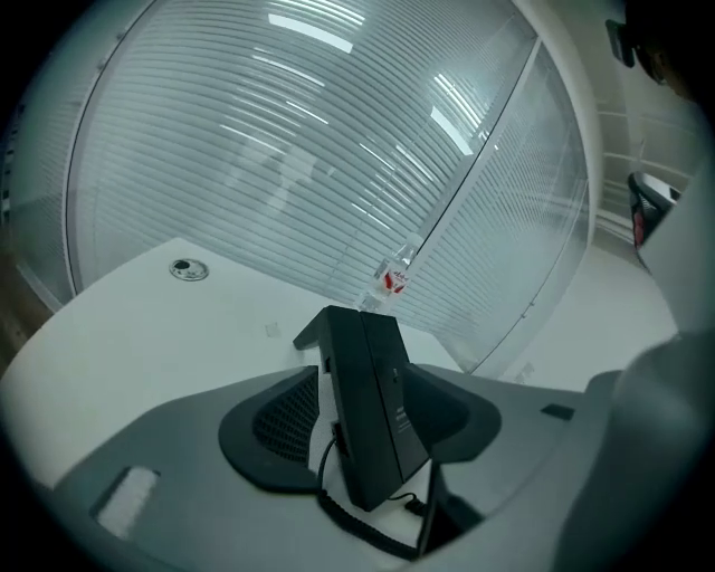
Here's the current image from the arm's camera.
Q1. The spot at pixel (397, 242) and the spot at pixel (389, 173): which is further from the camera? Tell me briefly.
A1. The spot at pixel (397, 242) is further away.

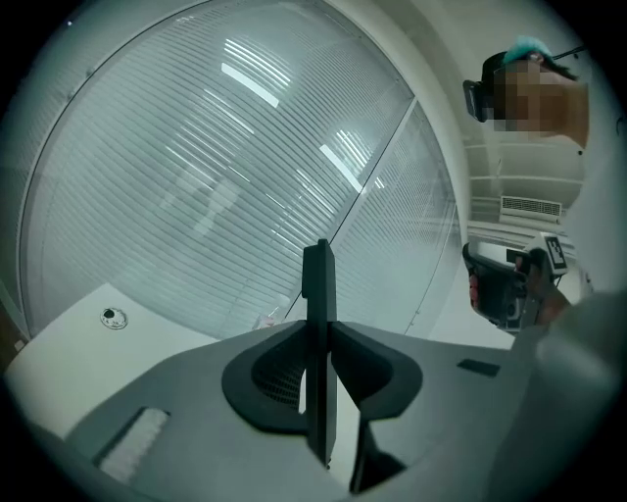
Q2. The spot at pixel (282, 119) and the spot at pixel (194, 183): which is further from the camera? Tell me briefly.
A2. The spot at pixel (282, 119) is further away.

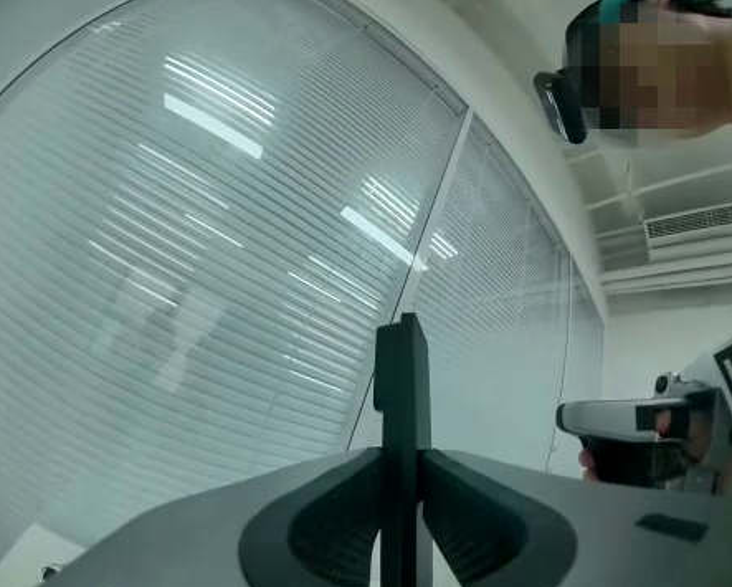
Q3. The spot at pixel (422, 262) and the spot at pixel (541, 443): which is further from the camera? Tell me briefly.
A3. The spot at pixel (541, 443) is further away.

